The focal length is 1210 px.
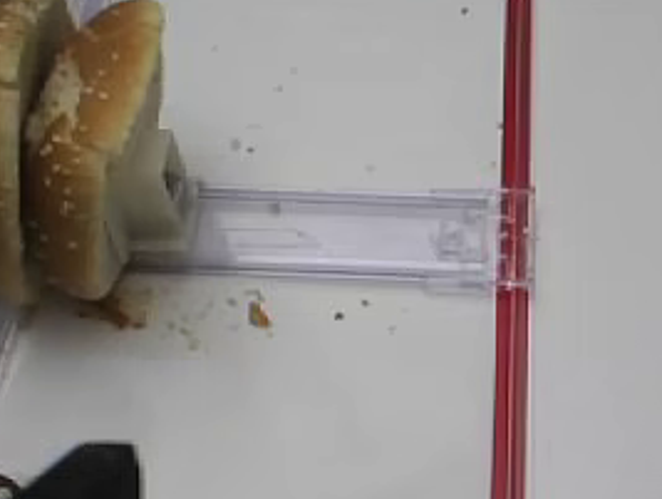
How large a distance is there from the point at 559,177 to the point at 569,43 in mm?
66

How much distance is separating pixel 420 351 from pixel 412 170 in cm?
7.3

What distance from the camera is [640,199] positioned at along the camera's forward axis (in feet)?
1.35

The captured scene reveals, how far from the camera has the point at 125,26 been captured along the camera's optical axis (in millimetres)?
360

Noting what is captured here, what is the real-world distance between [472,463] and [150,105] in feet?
0.46

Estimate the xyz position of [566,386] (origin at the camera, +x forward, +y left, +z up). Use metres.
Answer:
(0.372, -0.073, -0.043)

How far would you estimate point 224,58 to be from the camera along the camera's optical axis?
1.518ft

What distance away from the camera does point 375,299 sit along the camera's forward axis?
39.6 centimetres

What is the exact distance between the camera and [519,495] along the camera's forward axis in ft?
1.16

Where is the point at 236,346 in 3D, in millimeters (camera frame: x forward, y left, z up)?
(390, 29, -30)

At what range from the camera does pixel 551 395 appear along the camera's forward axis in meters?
0.37

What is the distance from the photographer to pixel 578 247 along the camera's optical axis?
401 mm

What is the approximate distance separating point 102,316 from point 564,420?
0.15m

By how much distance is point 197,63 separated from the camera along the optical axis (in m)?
0.46

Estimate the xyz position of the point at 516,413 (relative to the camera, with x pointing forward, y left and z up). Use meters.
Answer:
(0.368, -0.057, -0.050)

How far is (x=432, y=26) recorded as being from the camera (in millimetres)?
465

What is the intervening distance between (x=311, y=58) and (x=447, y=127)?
6.2 cm
